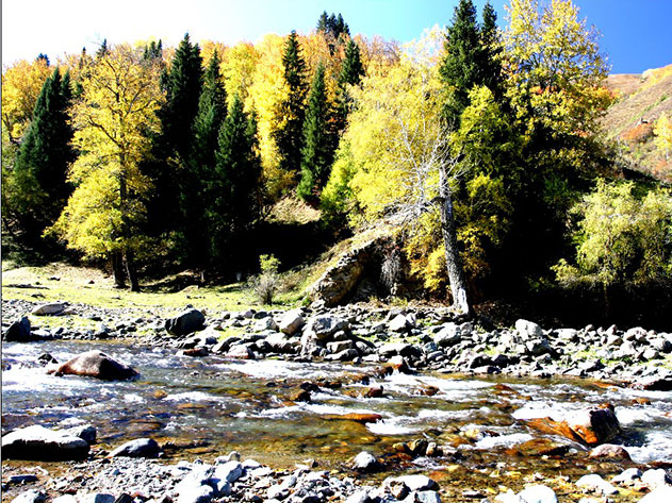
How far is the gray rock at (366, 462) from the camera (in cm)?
467.2
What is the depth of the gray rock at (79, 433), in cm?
497.5
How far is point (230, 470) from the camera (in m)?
4.176
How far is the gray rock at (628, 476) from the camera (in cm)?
452.7
